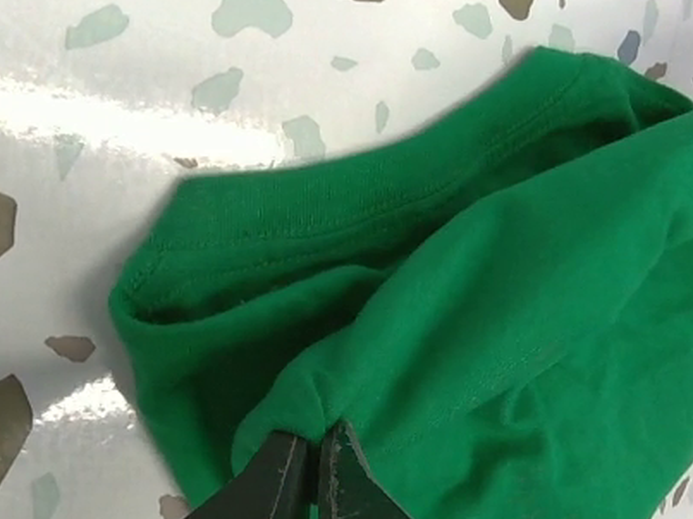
What's the range from the camera to the point at 269,356, in cm?
=> about 17.3 centimeters
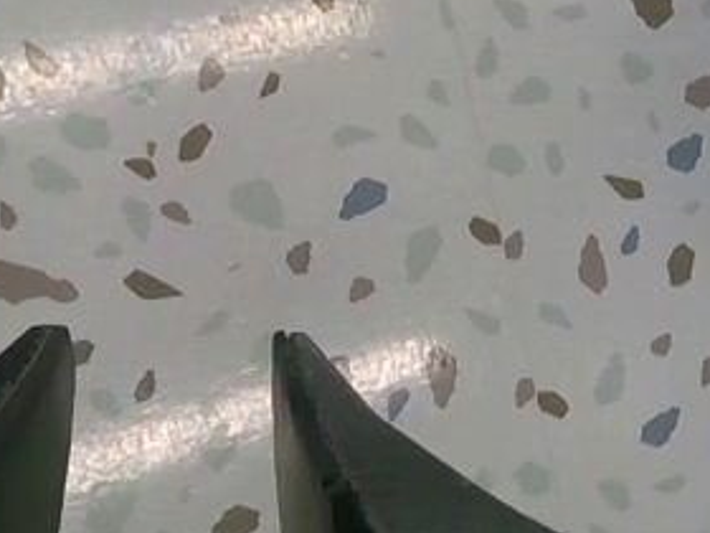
What's the range from the camera to the point at 637,118, in cm?
=> about 38.1 centimeters
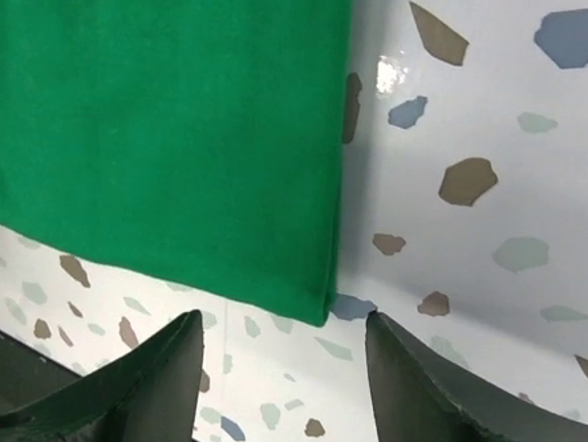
What's the range from the camera to the point at 284,134, in cm?
=> about 15.0 centimeters
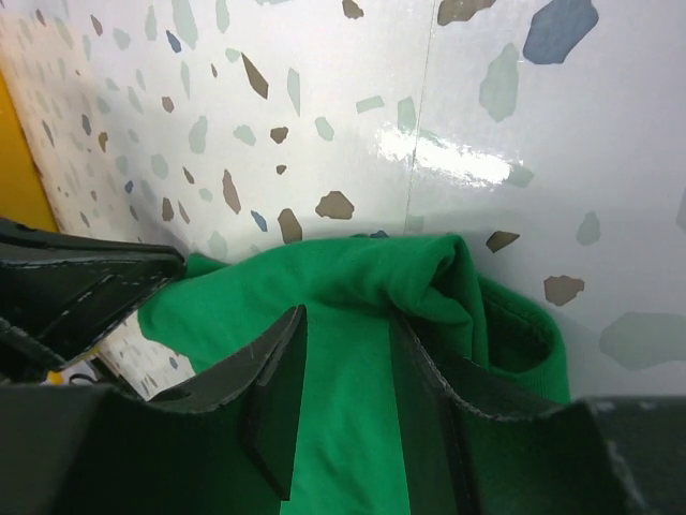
What's the range from the camera to the point at 634,105, in cm?
=> about 8.7 centimeters
